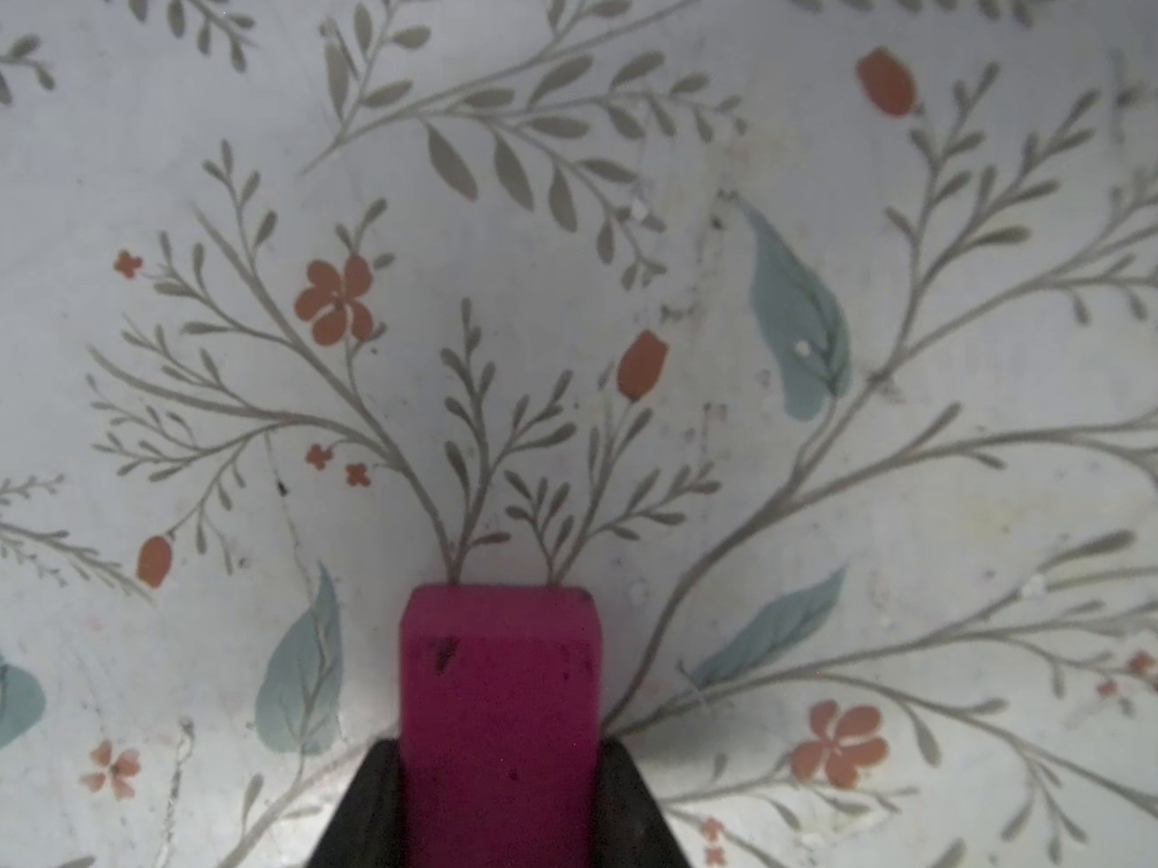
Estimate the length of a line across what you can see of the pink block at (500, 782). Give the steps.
Physical size ≈ 2.7 cm
Opposite edges: (404, 781), (593, 783)
Apparent size = √((593 − 404)² + (783 − 781)²) = 189 px
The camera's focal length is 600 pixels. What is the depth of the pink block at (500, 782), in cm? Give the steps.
Distance from the camera = focal length × physical size / apparent size = 600 × 2.7 / 189 = 8.6 cm
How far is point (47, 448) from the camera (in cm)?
9.7
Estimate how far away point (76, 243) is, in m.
0.092
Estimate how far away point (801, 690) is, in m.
0.099
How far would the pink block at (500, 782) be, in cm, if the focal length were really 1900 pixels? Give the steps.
Distance from the camera = focal length × physical size / apparent size = 1900 × 2.7 / 189 = 27.1 cm
